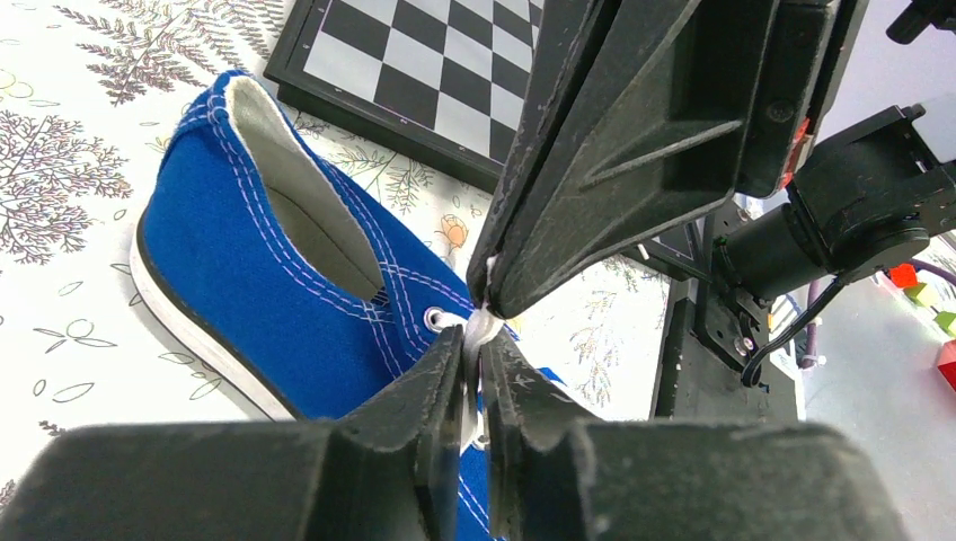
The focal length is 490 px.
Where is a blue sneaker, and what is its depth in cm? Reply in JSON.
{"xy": [290, 281], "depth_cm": 14.0}
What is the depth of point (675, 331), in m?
0.329
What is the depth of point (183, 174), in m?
0.139
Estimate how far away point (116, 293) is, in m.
0.165
